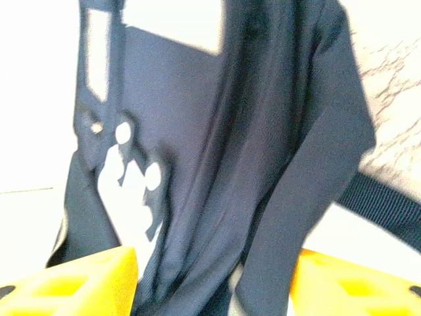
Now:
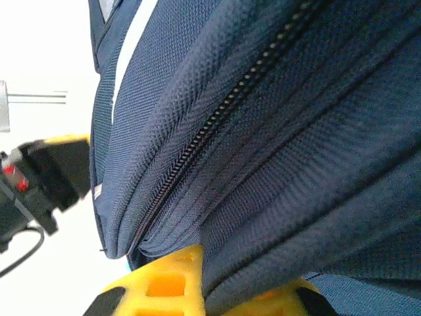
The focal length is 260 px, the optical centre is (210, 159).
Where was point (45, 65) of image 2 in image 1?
[33, 166]
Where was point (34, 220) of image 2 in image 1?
out of view
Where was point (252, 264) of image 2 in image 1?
on the gripper
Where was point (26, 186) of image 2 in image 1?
out of view
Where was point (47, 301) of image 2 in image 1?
out of view
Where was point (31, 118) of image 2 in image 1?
[18, 213]
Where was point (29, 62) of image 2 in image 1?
[18, 165]
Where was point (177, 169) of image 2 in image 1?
moved
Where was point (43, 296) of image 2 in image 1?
out of view
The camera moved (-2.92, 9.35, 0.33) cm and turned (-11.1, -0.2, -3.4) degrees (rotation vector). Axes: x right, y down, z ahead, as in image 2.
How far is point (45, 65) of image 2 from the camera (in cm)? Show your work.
In image 1: (33, 166)
Lens distortion: small
Corrected for the turn = (33, 166) rotated by (11.1, 0.2, 3.4) degrees = (33, 105)
Disparity in y = 105 - 65 = 40 px
Pixels from centre = 105 - 159 = -54 px
Depth = (focal length * move down - pixels from centre * move ahead) / disparity = (260 * 9.35 - (-54) * 0.33) / 40 = (2431 - (-17.82)) / 40 = 2448.82 / 40 = 61.2 cm
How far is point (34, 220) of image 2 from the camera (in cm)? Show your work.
In image 1: out of view, so can't triangulate
Estimated depth: about 22.0 cm
